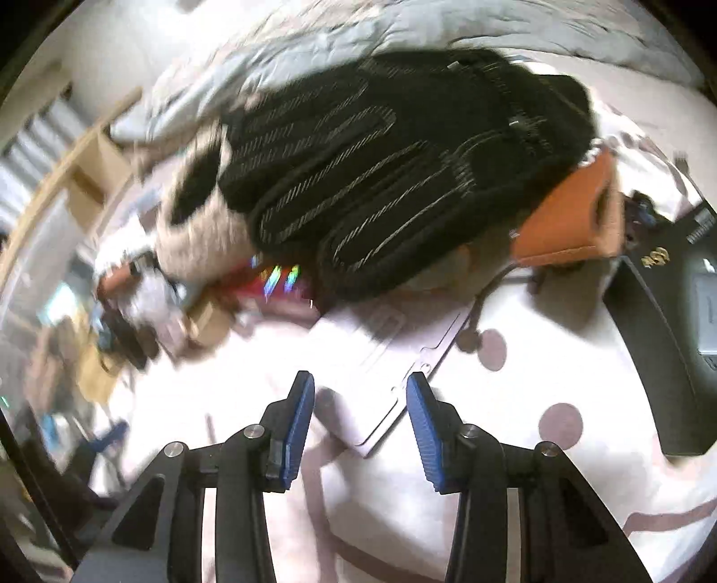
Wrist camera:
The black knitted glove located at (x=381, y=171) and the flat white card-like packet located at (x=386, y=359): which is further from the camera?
the flat white card-like packet
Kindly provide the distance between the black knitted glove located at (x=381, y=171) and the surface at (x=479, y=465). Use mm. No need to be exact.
roughly 115 mm
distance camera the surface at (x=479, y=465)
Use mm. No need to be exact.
roughly 57 mm
